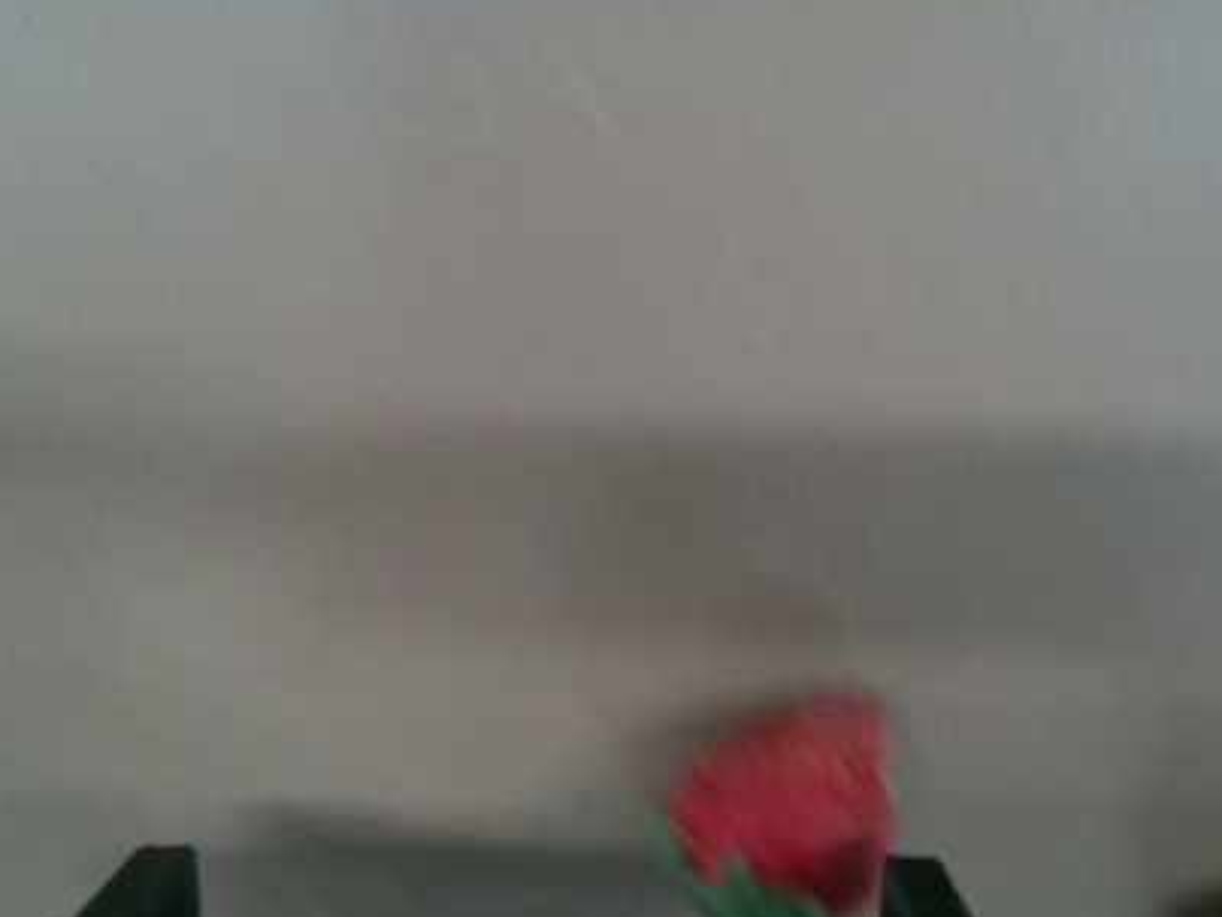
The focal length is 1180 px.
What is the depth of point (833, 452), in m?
0.16
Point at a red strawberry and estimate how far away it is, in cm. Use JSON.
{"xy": [778, 806], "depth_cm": 15.2}
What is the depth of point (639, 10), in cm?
15.0
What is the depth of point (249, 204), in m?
0.15
